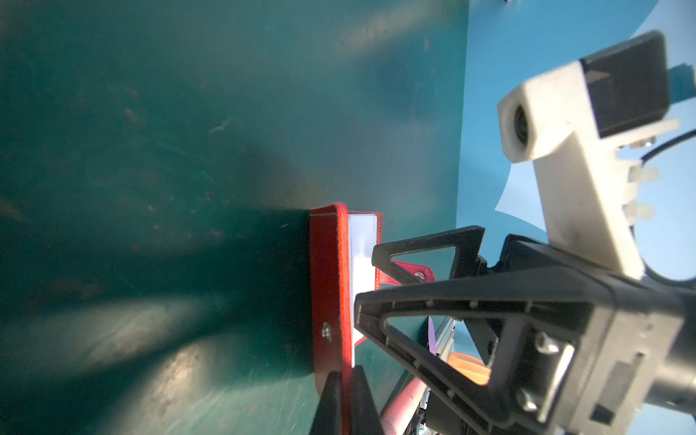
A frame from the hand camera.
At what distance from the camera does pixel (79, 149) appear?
About 6.8 cm
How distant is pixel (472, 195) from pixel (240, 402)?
About 58.5 cm
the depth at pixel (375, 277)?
About 18.9 cm
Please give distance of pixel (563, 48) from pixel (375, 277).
About 59.6 cm
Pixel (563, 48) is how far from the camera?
About 46.0 cm
